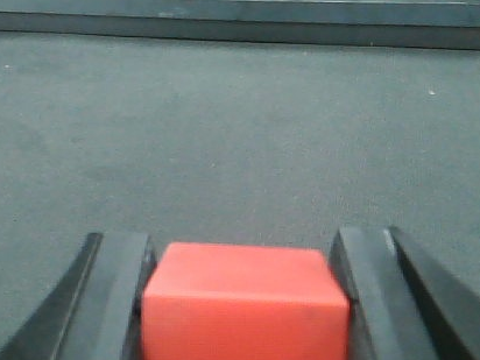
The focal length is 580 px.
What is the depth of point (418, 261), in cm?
9.8
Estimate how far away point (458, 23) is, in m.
0.923
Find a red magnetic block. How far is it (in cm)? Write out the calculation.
Location: (245, 323)
Opposite edges: (142, 326), (347, 326)
Size in pixels = 347 - 142 = 205 px
Real size: about 3.1 cm
Distance = focal length * real size / size in pixels = 580 * 3.1 / 205 = 8.8 cm
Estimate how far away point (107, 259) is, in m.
0.100
